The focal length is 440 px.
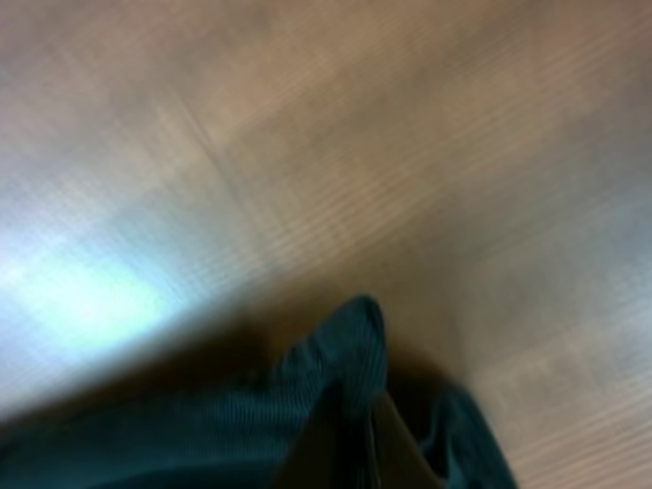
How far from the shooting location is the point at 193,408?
0.22 meters

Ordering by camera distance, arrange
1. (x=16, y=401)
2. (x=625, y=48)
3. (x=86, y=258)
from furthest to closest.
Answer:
(x=16, y=401), (x=86, y=258), (x=625, y=48)

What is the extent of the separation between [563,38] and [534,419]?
163 mm

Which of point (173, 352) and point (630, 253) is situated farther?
point (173, 352)

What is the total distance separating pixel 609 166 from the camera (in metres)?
0.17

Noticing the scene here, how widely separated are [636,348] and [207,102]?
215mm

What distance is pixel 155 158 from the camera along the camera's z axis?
202mm

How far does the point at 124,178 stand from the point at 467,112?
0.509ft

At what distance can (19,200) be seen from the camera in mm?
216

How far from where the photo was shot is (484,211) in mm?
183

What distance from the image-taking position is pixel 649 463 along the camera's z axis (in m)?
0.19

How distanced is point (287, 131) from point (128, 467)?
18.8 centimetres

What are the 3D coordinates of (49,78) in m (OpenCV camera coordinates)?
(-0.124, -0.075, 0.203)

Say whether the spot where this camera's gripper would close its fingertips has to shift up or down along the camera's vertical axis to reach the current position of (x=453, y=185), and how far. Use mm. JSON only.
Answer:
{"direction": "up", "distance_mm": 59}

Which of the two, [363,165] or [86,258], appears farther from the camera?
[86,258]

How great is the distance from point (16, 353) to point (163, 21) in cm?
18.0

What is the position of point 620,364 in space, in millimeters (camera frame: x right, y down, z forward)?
(129, 53, 184)

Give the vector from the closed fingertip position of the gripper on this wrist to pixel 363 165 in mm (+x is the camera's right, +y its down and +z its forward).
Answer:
(11, -68, 93)

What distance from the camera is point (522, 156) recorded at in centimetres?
17.7

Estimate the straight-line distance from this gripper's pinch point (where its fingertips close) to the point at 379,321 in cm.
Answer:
10.5

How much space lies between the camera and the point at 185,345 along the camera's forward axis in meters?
0.22

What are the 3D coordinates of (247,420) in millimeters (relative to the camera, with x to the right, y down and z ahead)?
(-37, 84, 212)

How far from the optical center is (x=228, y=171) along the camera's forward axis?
19.8 centimetres

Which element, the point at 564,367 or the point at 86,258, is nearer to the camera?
the point at 564,367

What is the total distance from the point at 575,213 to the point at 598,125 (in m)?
0.04

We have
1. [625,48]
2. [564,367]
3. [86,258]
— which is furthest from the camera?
[86,258]

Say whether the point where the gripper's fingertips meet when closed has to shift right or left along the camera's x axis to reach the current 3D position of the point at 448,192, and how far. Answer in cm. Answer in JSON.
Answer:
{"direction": "right", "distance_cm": 4.7}
